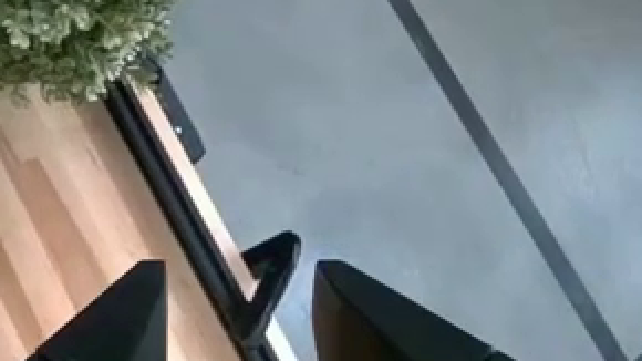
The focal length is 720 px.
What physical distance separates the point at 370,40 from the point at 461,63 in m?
0.295

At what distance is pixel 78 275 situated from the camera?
1.649 ft

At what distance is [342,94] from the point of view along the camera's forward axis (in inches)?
72.09

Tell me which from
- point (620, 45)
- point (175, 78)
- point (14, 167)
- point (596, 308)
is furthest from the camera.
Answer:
point (620, 45)

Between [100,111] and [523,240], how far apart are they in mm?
1583

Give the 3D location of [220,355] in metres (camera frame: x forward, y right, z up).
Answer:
(0.541, -0.077, -0.132)

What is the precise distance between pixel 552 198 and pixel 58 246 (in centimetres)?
176.4

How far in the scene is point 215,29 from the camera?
1707 mm

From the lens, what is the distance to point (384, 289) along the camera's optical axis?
0.315 ft

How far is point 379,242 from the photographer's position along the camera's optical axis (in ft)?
5.681

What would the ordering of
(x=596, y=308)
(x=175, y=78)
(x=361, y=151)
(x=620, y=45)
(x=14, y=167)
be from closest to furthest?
(x=14, y=167)
(x=175, y=78)
(x=361, y=151)
(x=596, y=308)
(x=620, y=45)

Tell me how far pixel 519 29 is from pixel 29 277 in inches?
78.96

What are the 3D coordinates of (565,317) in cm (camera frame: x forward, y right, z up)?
(194.9, 59.5, -34.2)

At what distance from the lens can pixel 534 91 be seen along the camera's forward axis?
219.3 cm

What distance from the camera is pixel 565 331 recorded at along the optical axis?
6.332 feet

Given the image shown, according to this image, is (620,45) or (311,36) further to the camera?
(620,45)

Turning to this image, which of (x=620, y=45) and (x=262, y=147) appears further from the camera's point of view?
(x=620, y=45)

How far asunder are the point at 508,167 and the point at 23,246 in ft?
5.574

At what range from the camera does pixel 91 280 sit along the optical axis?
1.666 ft

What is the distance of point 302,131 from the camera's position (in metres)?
1.732

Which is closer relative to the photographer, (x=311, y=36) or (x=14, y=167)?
(x=14, y=167)

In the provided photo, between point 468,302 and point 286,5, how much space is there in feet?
2.794

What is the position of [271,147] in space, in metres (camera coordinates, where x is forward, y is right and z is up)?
(1.672, -0.121, 0.077)
